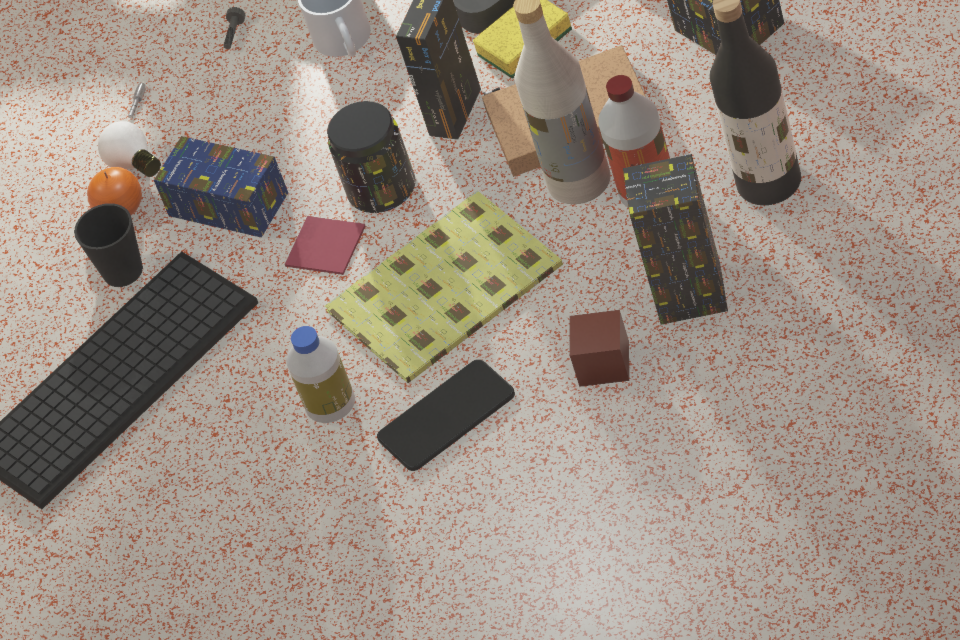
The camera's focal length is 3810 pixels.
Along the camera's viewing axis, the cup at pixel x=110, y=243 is 452 cm out.
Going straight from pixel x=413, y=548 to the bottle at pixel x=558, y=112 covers 53 cm.
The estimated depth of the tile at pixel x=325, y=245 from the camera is 447 cm.
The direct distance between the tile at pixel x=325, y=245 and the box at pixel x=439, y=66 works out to 25 cm.
